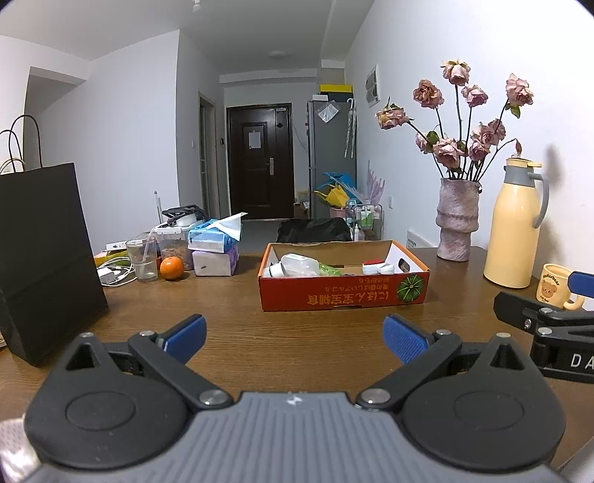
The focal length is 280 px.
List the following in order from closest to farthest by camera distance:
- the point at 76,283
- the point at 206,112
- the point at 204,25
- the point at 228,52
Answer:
the point at 76,283, the point at 204,25, the point at 228,52, the point at 206,112

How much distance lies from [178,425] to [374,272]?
1.824ft

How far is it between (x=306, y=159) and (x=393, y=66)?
125.83 inches

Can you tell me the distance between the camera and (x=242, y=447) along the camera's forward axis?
0.139ft

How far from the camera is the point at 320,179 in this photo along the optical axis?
3.184m

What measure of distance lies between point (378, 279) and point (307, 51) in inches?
159.41

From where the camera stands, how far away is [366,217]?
84.33 inches

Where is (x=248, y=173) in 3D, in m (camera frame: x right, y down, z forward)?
(-0.845, -1.327, 4.821)

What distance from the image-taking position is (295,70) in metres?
4.071

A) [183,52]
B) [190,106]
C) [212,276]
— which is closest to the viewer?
[212,276]

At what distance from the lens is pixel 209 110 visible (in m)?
3.828

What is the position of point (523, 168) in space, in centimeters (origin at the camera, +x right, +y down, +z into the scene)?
(53.6, -18.6, 46.9)

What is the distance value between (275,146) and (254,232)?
5.551 ft

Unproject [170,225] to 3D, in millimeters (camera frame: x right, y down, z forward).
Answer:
(-349, -61, 719)

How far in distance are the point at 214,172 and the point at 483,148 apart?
159.98 inches

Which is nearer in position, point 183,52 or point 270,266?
point 270,266

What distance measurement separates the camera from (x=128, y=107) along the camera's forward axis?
2413 millimetres

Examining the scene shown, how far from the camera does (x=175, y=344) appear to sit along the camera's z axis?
10.3 cm

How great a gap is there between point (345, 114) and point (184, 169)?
6.477ft

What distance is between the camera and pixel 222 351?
39.8cm

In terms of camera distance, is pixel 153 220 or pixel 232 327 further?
pixel 153 220

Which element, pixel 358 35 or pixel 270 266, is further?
pixel 358 35

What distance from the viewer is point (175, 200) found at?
9.064ft
